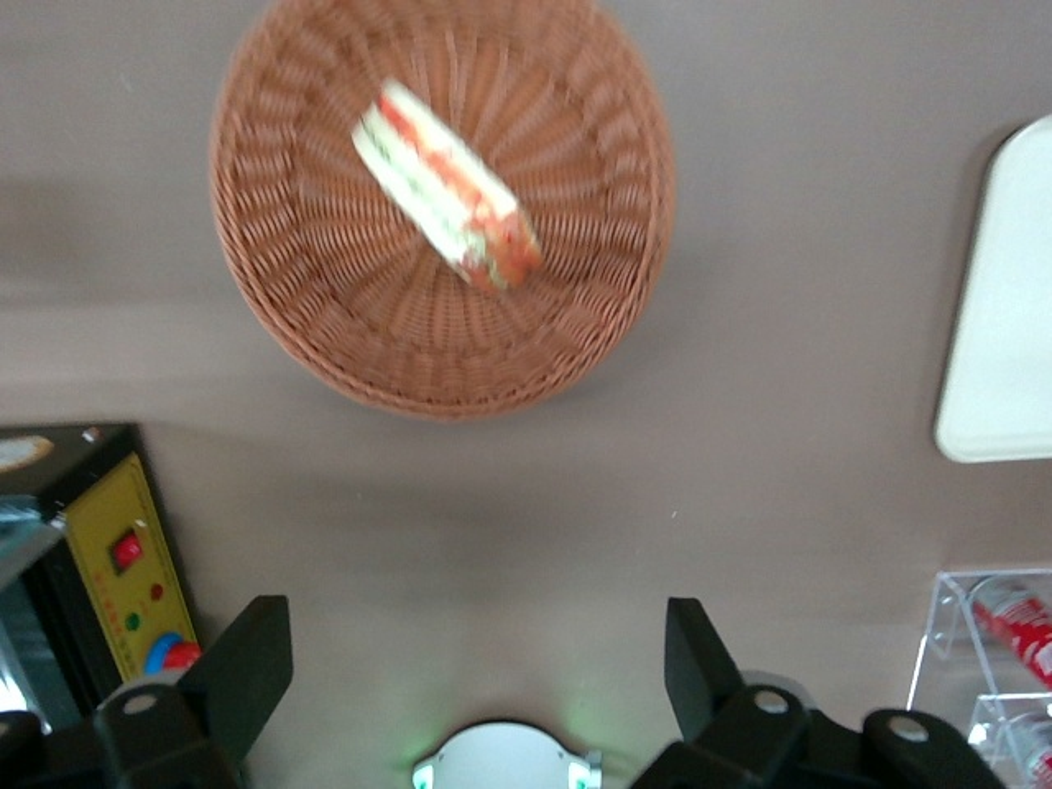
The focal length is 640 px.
**check: width of the wrapped sandwich wedge < 4 centimetres?**
No.

**Which of the wicker basket and the wrapped sandwich wedge is at the greater distance from the camera?**
The wicker basket.

**What's the length of the vector from the wrapped sandwich wedge located at (447,184) to the wicker basket located at (298,314)?**
15.6 centimetres.

